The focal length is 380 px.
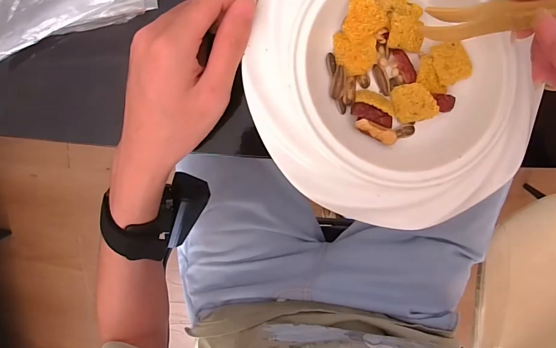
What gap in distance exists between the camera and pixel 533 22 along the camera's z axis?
16.0 cm

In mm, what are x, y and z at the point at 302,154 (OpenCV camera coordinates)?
(16, -12, 237)

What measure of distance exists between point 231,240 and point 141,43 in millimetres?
326

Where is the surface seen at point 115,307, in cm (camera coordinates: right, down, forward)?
(-15.2, 12.6, 31.2)

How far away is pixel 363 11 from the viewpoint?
0.237 m

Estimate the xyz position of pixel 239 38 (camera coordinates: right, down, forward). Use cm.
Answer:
(-2.4, -7.9, 21.3)

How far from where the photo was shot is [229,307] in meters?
0.463

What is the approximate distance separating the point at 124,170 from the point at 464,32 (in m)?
0.249

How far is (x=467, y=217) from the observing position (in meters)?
0.428

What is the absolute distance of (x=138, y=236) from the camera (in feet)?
0.912

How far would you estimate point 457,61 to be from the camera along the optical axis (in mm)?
249

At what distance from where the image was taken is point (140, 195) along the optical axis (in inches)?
9.96

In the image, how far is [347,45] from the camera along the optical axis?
0.247 metres

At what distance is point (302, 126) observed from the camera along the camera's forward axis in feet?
0.768
